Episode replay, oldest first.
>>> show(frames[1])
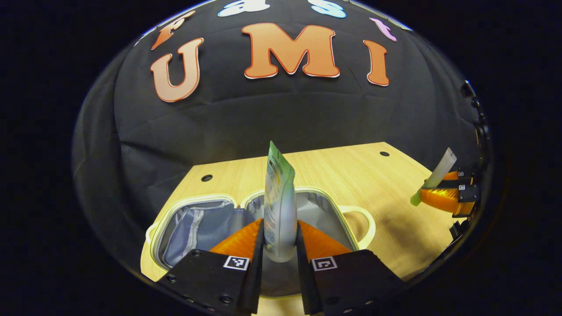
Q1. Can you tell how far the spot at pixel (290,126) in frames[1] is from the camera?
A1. Close to 59.6 centimetres.

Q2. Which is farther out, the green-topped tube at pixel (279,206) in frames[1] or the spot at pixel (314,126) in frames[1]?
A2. The spot at pixel (314,126) in frames[1] sits farther back.

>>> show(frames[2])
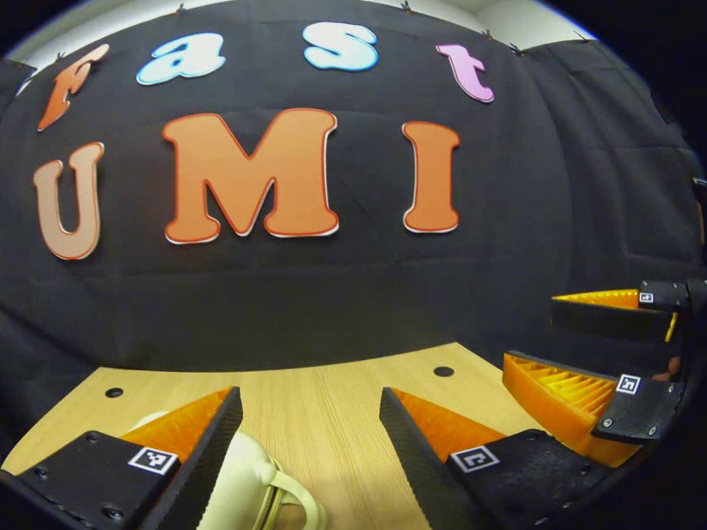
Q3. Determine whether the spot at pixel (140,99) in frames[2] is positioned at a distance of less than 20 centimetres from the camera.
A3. No.

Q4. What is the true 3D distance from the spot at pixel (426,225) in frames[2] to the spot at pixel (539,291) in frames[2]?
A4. Somewhere around 59.1 centimetres.

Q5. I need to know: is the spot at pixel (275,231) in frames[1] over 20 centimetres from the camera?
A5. No.

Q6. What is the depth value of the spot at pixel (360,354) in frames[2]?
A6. 72.0 centimetres or so.

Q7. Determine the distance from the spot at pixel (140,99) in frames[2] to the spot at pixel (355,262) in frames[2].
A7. About 70.2 centimetres apart.

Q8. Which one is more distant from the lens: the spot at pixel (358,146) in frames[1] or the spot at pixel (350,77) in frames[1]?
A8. The more distant is the spot at pixel (358,146) in frames[1].

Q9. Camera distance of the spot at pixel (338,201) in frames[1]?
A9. About 40.0 centimetres.

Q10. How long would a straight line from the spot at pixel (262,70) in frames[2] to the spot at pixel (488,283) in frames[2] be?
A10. Best guess: 87.8 centimetres.

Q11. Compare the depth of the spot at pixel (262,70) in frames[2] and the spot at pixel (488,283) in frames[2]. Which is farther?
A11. the spot at pixel (488,283) in frames[2]

